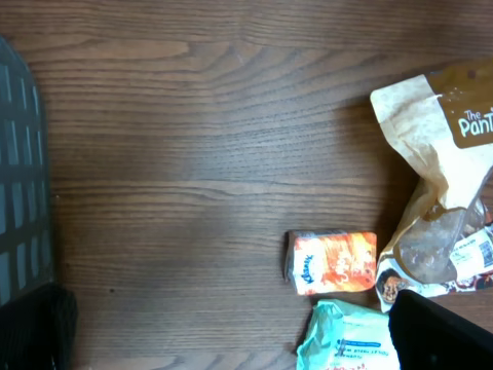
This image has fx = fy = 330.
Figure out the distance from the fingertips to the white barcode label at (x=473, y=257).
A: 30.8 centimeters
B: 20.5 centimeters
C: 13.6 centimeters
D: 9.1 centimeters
A
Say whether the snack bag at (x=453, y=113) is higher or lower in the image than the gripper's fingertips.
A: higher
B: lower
A
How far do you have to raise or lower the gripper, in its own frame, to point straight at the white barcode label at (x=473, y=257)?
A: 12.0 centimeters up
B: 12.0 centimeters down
B
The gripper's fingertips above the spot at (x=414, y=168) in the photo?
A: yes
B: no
B
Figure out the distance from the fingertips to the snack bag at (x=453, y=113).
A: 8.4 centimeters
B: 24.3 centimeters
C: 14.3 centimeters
B
